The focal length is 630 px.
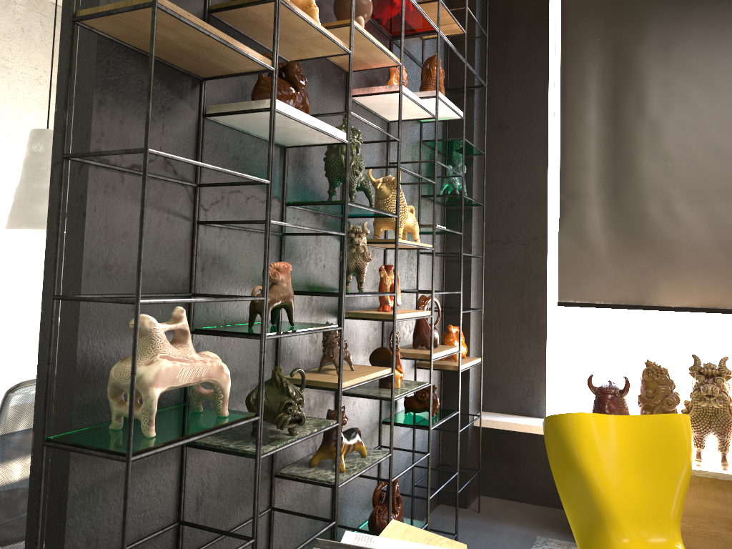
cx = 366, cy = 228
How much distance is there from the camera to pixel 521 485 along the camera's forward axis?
4.19 m

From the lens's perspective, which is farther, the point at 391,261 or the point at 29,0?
the point at 391,261

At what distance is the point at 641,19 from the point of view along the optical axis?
4088 mm

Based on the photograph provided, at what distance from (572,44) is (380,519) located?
3.23m

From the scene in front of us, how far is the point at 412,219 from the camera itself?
308 centimetres

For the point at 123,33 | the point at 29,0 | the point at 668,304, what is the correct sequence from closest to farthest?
the point at 29,0 < the point at 123,33 < the point at 668,304

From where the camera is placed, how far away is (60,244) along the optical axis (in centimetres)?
159

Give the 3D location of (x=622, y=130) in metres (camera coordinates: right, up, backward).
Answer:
(1.66, 0.64, -4.09)

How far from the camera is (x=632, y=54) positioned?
410cm

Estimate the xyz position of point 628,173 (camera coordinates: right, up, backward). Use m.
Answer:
(1.68, 0.35, -4.05)

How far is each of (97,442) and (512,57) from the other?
3.82 meters

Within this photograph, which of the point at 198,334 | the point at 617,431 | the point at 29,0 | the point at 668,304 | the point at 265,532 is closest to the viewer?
the point at 29,0

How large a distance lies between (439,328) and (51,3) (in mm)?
3079

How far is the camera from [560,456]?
2.78 meters

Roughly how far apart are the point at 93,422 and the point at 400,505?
174cm

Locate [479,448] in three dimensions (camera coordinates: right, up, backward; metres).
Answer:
(0.77, -1.50, -4.30)

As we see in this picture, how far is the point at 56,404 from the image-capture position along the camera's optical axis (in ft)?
5.15

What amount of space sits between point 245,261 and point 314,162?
2.03 feet

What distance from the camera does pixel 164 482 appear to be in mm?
1826

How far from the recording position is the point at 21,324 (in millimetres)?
1491

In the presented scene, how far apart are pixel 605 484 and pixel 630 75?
8.55ft

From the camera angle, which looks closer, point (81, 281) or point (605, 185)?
point (81, 281)

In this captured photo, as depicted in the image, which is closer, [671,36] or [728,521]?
[728,521]
